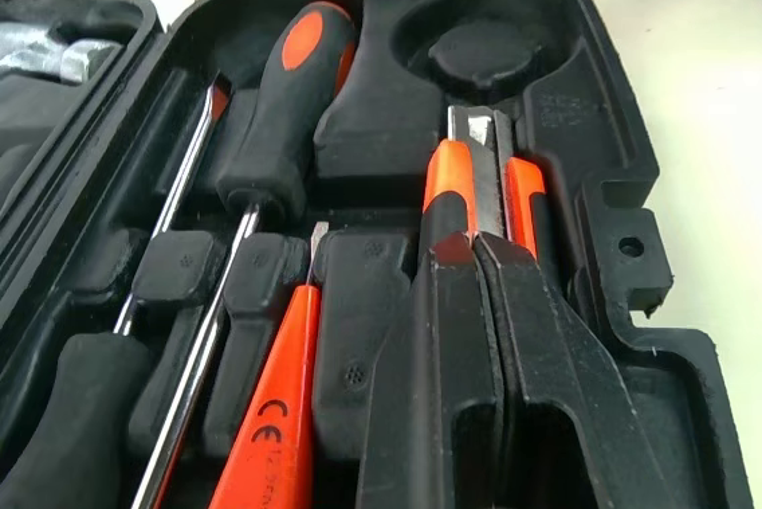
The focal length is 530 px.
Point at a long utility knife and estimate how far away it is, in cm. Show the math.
Pixel: (470, 175)
Edge pixels: (428, 177), (545, 193)
Apparent size = √((545 - 428)² + (193 - 177)²) = 118 px
True size ≈ 2.9 cm
Distance = focal length · true size / apparent size = 530 · 2.9 / 118 = 13.0 cm
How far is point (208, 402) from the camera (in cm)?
10.7
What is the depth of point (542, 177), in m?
0.132
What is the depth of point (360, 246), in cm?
11.8
